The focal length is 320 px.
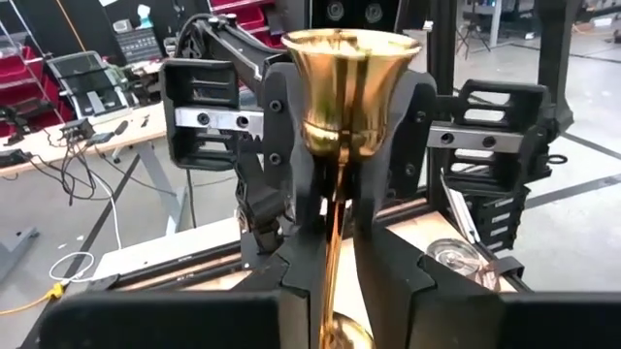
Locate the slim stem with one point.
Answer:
(333, 241)

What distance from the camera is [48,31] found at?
11.492 ft

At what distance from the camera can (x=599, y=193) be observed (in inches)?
74.08

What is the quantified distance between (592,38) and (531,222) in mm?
4564

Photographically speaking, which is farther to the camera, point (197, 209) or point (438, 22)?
point (197, 209)

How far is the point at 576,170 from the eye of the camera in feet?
6.897

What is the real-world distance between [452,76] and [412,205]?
0.285 m

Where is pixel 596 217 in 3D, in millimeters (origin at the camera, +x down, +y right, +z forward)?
(224, 1574, 1727)

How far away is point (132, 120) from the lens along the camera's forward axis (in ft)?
6.373

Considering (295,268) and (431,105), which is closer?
(295,268)

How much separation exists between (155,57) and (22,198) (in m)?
2.109

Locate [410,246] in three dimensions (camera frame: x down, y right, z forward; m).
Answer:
(0.018, 0.025, 0.080)

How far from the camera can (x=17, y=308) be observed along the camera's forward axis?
73.63 inches

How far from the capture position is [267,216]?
1.885 feet

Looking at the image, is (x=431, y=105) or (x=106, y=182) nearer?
(x=431, y=105)

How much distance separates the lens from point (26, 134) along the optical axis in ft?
6.694

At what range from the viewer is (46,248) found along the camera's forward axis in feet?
7.692

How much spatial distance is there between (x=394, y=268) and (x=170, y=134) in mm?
145
